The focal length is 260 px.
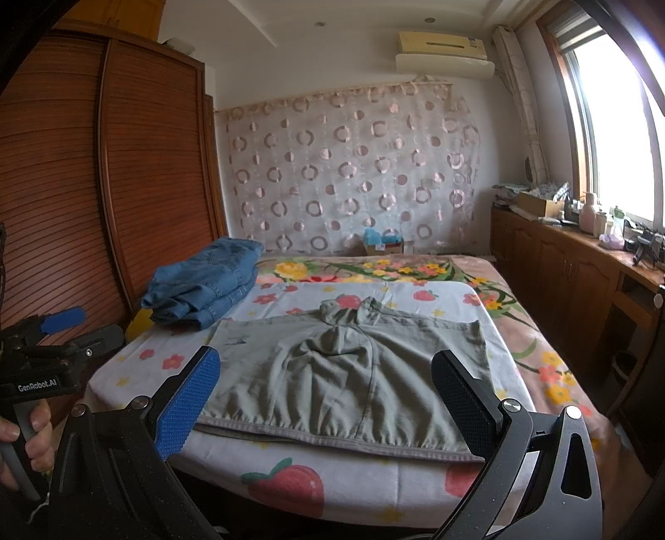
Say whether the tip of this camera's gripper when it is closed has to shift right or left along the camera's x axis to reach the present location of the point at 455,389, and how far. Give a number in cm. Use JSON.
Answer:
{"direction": "right", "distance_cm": 4.8}

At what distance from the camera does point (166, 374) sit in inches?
12.80

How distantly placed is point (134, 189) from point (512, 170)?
8.903 feet

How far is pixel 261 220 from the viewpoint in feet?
7.696

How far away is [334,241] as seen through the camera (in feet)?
7.541

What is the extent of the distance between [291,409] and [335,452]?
73mm

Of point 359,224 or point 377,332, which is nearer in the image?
point 377,332

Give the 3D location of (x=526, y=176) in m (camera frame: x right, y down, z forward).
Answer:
(1.838, -0.904, 1.676)

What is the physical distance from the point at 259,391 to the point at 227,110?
2587 millimetres

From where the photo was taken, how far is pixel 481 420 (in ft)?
0.200

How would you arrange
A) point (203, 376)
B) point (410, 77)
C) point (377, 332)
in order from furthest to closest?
point (410, 77)
point (377, 332)
point (203, 376)

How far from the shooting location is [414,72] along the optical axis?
1.573 meters

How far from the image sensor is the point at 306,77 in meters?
1.781

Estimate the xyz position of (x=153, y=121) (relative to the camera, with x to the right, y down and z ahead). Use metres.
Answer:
(-0.805, -0.716, 0.826)

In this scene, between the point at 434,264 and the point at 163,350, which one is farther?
the point at 434,264

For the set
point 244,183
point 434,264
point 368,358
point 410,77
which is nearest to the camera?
point 368,358

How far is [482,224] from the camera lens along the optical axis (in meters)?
1.948

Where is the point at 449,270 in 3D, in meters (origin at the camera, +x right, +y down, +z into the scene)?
(0.678, -0.026, 1.290)

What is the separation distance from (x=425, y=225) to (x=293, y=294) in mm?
1820

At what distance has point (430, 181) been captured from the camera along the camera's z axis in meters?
1.924

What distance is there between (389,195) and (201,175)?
4.894 feet

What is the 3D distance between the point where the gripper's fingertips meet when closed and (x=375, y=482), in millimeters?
159

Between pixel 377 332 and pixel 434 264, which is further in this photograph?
pixel 434 264

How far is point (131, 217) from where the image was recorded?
80.0 cm

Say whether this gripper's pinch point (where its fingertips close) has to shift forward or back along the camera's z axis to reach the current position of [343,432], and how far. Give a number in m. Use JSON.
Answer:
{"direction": "forward", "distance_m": 0.094}

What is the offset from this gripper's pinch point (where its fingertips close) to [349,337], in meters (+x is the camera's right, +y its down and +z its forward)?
(0.033, 0.056, 0.239)

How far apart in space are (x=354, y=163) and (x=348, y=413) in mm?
2086
